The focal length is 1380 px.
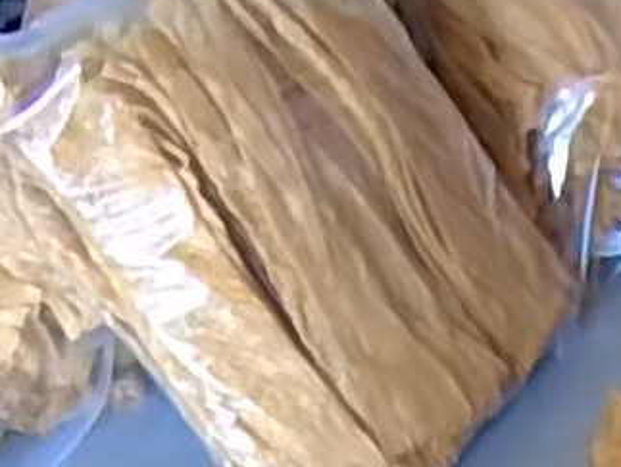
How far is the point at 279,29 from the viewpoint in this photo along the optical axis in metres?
0.960

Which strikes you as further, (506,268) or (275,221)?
(506,268)

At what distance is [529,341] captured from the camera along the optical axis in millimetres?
1040

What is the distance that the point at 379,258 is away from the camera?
97.4cm

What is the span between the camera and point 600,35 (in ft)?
3.698

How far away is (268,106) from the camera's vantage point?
0.944 meters

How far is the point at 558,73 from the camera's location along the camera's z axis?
1123 mm

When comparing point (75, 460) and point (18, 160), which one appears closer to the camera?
point (18, 160)

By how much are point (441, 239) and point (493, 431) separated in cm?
15.9

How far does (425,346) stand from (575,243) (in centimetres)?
21.1

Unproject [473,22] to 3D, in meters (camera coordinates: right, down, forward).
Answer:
(0.140, -0.181, 1.208)

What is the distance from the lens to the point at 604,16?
1153 mm

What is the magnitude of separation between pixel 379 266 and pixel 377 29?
0.170m

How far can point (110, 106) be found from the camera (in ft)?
2.981

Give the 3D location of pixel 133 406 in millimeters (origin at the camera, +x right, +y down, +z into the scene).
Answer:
(-139, 136, 1077)

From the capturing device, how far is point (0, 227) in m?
1.057

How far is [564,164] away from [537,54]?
90 mm

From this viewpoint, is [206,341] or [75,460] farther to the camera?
[75,460]

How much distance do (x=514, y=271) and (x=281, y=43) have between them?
256 mm

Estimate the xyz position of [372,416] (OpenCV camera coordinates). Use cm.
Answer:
(4.3, 12.7, 95.8)

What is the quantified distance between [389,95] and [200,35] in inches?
5.77
